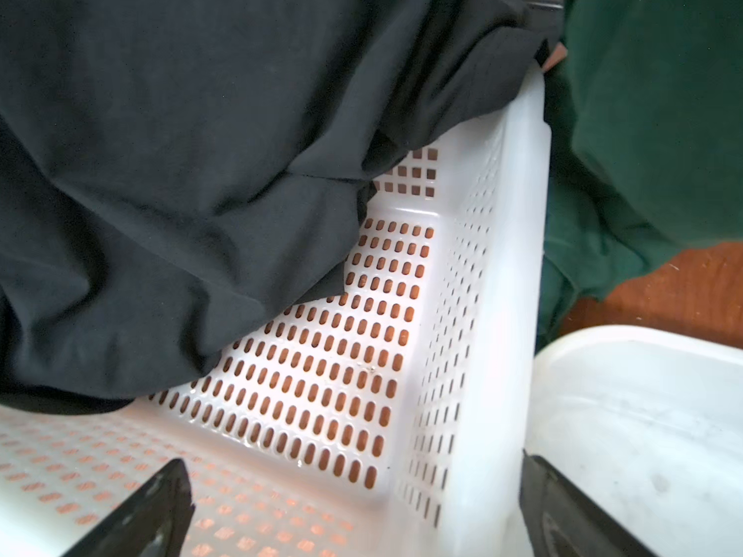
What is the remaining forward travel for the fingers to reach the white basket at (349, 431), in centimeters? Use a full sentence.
In the pointing direction, the distance still to close between the jaws and the white basket is 8.7 centimetres.
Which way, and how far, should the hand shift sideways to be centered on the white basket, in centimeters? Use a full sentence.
Relative to the jaws, the side-to-side position of the white basket is 0.6 centimetres left.
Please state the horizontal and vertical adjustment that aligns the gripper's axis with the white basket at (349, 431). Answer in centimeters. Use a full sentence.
The in-plane displacement from the gripper axis to the white basket at (349, 431) amounts to 0.6 centimetres left and 8.1 centimetres down.
